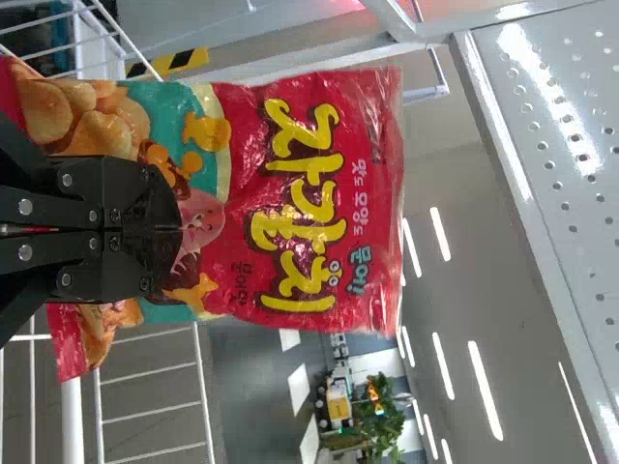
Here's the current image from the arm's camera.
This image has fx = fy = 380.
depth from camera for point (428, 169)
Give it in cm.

146.2 cm or so.

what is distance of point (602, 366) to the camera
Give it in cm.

Looks like 24.1 cm.

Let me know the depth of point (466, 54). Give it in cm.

That's 30.1 cm.

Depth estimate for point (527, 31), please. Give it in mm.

About 302 mm from the camera.

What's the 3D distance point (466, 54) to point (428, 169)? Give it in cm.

It's about 121.3 cm.

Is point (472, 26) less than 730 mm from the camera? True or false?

True.

